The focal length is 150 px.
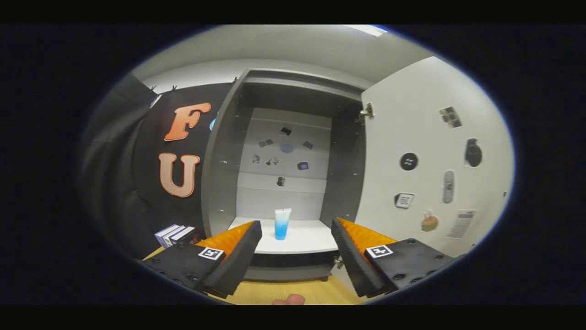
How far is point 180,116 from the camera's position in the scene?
0.707 metres

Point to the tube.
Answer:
(282, 223)

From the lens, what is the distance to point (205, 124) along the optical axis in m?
0.757

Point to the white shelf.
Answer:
[311, 240]

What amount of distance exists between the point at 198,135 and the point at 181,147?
140mm

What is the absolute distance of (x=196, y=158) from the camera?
0.735m

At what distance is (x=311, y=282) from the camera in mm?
480

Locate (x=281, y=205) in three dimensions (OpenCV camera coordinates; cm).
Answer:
(-7.4, 20.4, 76.3)

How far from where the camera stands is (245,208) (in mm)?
724

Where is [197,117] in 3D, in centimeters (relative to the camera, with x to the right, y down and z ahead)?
(-62.7, -39.2, 74.3)

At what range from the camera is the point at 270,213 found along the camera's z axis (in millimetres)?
753

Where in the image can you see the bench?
(316, 293)

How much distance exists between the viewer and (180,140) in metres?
0.715

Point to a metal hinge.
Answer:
(367, 111)

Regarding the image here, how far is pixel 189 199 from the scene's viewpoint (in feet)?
2.400

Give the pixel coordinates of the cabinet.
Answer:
[219, 151]
